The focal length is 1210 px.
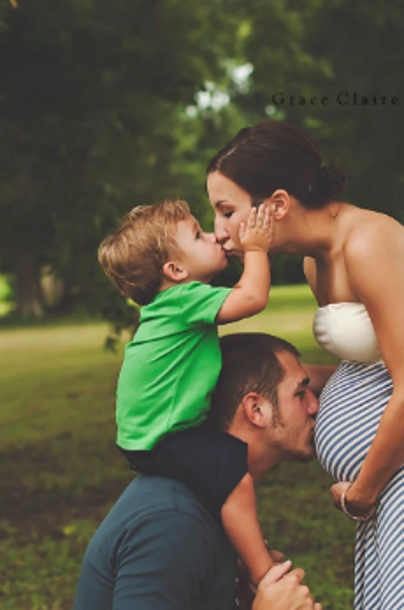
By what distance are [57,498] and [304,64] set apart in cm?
1055

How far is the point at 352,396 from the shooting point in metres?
3.11

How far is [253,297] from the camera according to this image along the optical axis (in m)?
3.22

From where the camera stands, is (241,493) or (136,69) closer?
(241,493)

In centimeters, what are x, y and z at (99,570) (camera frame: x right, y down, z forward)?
(-26, 66, 304)

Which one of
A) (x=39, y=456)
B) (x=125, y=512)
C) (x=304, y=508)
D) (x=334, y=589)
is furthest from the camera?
(x=39, y=456)

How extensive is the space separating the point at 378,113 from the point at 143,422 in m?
16.4

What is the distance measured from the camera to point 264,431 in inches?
124

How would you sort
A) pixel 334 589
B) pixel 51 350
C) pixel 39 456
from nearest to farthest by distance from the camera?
pixel 334 589 → pixel 39 456 → pixel 51 350

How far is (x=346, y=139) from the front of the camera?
19.5 metres

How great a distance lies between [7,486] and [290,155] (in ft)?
26.0

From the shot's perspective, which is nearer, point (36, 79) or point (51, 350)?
point (36, 79)

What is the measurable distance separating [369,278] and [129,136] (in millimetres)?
8191

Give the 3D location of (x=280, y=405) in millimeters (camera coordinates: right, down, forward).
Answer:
(204, 261, 3153)

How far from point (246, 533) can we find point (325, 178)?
3.07ft

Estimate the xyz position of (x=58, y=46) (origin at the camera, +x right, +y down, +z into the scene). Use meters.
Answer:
(-1.08, -1.95, 9.24)

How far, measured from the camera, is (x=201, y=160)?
117 ft

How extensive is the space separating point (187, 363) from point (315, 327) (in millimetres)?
371

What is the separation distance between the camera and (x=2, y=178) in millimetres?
10492

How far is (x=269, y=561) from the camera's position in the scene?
3.15 meters

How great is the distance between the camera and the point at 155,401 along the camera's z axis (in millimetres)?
3101

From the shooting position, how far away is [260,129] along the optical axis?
3086 millimetres

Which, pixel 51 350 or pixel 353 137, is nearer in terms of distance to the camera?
pixel 353 137
